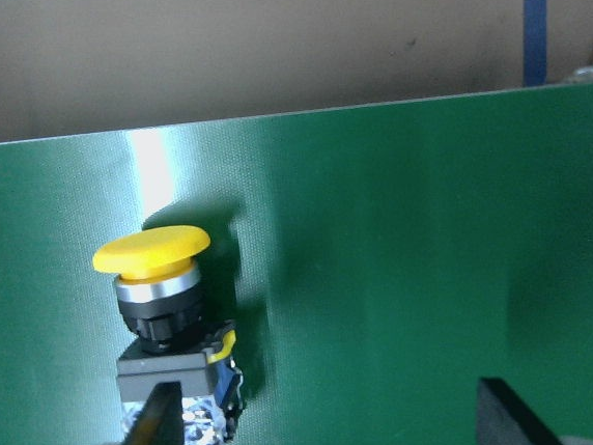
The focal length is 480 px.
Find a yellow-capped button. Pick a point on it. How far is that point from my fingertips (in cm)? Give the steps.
Where the fingertips would meet: at (326, 390), depth: about 16.0 cm
Yellow-capped button: at (161, 252), depth: about 15.9 cm
Ahead = object depth - fingertip depth = 15.9 - 16.0 = -0.1 cm
Right of the fingertips: about -5.5 cm
Down from the fingertips: about -4.6 cm
Distance = sqrt(ahead^2 + right^2 + down^2) = sqrt((-0.1)^2 + (-5.5)^2 + (-4.6)^2) = 7.2 cm
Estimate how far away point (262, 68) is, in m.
0.24
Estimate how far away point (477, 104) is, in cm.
16.3
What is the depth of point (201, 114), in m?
0.25
